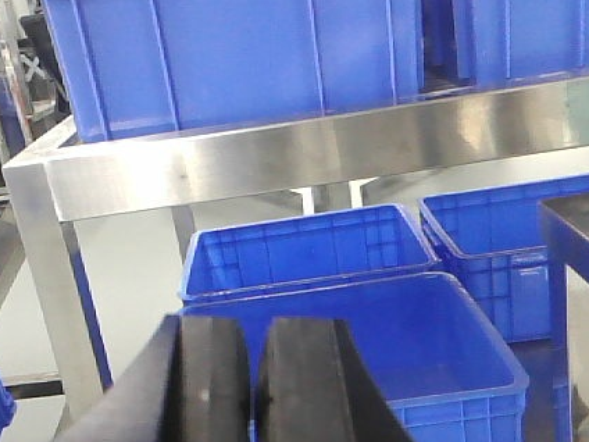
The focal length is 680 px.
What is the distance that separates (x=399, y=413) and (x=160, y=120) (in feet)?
1.34

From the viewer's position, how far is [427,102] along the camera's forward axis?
573 mm

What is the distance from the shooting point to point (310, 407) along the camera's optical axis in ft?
0.29

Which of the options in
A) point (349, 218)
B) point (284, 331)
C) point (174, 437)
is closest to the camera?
point (174, 437)

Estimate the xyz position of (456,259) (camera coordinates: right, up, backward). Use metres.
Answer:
(0.267, -0.063, -1.176)

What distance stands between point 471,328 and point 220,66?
0.56 meters

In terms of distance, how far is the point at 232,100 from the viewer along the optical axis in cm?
61.5

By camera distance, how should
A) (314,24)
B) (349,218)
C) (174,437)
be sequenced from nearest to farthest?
(174,437) → (314,24) → (349,218)

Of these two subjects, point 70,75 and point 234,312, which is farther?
point 234,312

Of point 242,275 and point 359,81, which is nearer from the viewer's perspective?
point 359,81

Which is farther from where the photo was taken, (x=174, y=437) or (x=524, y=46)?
(x=524, y=46)

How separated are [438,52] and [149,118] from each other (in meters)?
0.32

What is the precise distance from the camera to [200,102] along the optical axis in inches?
24.20

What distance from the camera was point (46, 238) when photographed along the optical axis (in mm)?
582

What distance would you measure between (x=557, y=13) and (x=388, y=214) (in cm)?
76.1

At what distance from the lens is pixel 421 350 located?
3.579ft

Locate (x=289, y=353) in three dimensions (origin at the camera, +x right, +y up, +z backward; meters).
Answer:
(-0.001, -0.019, -0.102)

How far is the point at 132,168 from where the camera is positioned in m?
0.57

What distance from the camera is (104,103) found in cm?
61.3

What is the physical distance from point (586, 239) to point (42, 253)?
439 mm

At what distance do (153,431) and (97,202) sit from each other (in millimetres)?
521

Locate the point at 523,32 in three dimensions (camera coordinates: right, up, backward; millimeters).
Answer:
(201, 167, -632)

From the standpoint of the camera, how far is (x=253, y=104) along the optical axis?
617 millimetres
